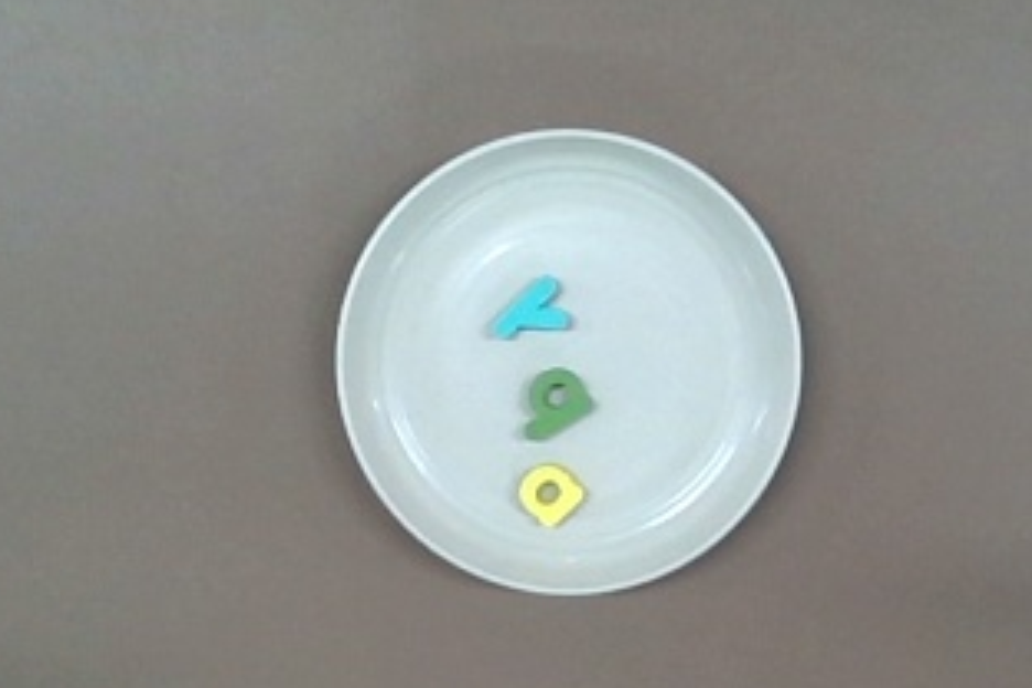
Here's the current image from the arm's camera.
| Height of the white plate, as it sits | 21 millimeters |
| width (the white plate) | 196 millimeters |
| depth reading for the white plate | 555 millimeters |
